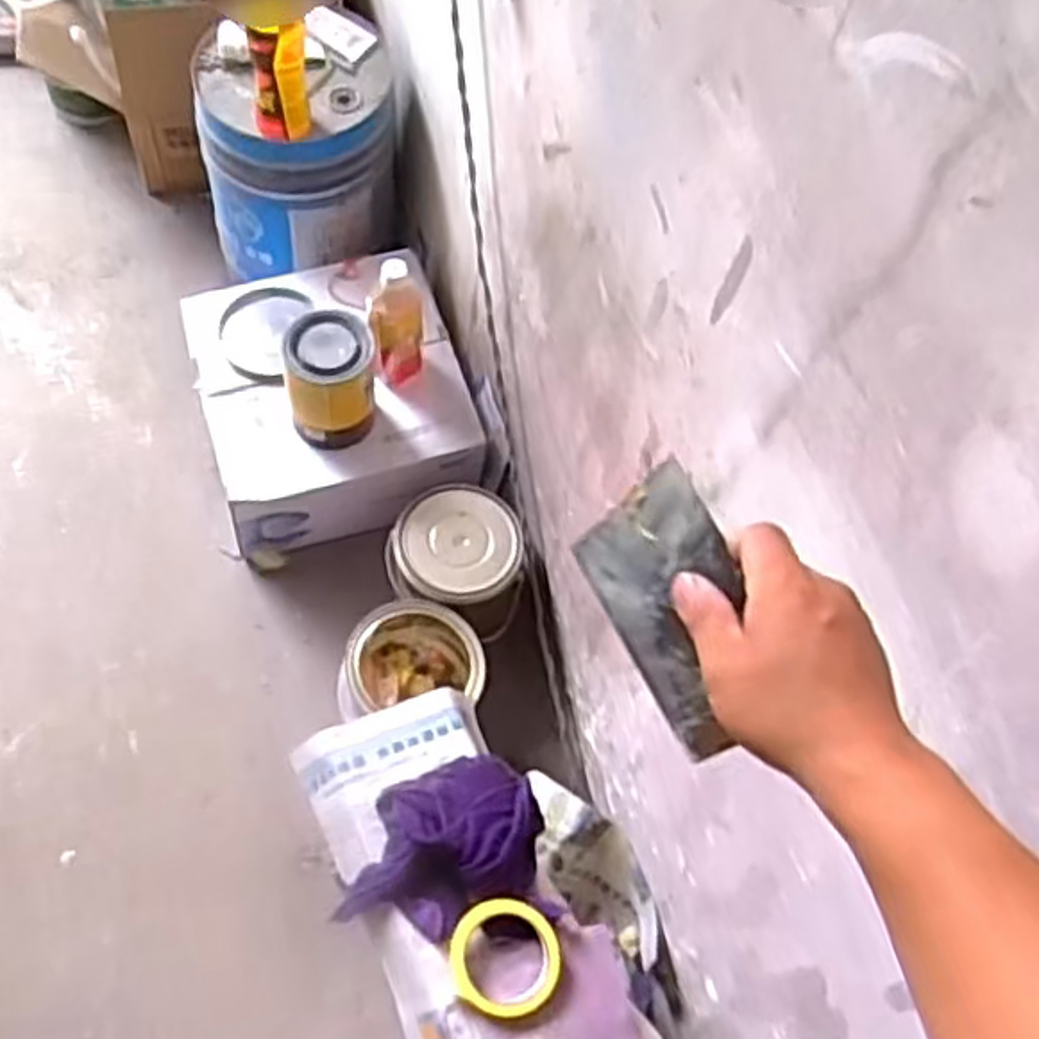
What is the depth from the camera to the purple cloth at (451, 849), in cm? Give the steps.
Opposite edges: (347, 885), (535, 884)
Physical size across the view ≈ 17.5 cm
Size in pixels = √((535 - 347)² + (885 - 884)²) = 188 px
Focal length ≈ 1040 px
Distance = focal length × physical size / size in pixels = 1040 × 17.5 / 188 = 96.8 cm
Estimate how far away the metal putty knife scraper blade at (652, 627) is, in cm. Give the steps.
Opposite edges: (601, 518), (731, 747)
Physical size across the view ≈ 12.9 cm
Size in pixels = √((731 - 601)² + (747 - 518)²) = 263 px
Distance = focal length × physical size / size in pixels = 1040 × 12.9 / 263 = 51.0 cm
